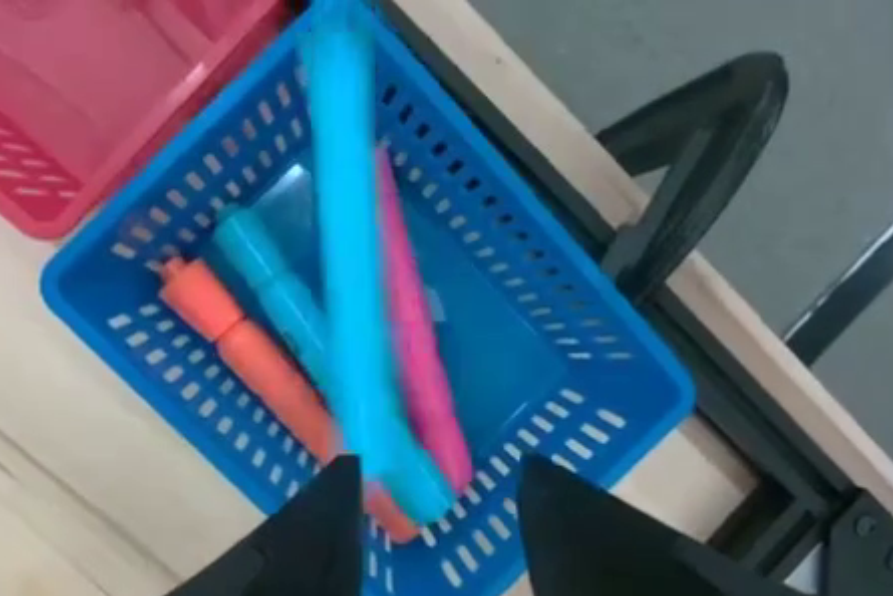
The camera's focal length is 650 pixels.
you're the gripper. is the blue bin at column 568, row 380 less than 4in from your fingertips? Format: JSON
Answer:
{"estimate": false}
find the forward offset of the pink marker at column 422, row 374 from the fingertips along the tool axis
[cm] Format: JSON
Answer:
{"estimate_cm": 10.9}
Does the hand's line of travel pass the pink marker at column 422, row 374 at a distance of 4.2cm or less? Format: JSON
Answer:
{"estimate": true}
